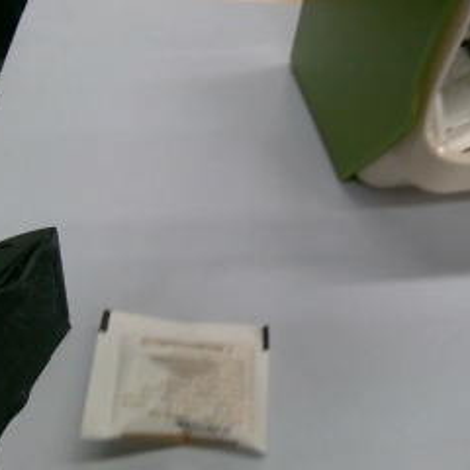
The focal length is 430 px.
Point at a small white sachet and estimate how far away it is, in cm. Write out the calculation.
Pixel: (177, 380)
Edges: (91, 374), (266, 389)
Span in the image = √((266 − 91)² + (389 − 374)²) = 176 px
Real span ≈ 6.6 cm
Distance = focal length × real span / span in the image = 430 × 6.6 / 176 = 16.1 cm
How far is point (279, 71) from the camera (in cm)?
29.7
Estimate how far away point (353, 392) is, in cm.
16.9
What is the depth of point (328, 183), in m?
0.237
